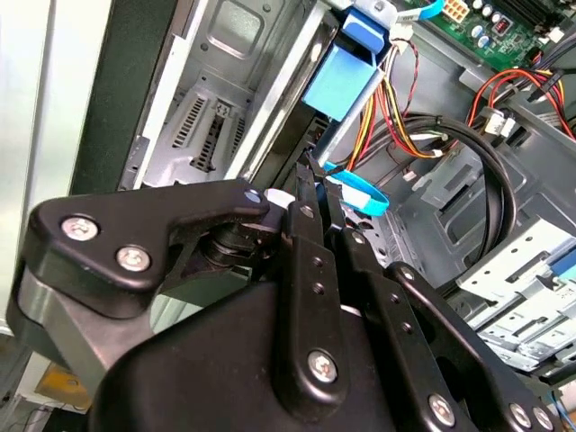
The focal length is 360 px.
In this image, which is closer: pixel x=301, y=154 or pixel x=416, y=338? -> pixel x=416, y=338
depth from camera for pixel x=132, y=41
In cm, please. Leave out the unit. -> 12.2
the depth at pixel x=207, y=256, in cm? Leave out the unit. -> 10.5
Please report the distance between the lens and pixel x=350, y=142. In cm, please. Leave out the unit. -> 32.7
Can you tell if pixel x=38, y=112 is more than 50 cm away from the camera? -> no
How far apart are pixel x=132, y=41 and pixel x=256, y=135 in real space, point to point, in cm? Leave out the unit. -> 6.2
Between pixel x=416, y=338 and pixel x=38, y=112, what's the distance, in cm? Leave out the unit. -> 36.9
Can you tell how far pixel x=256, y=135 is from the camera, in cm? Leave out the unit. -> 16.5
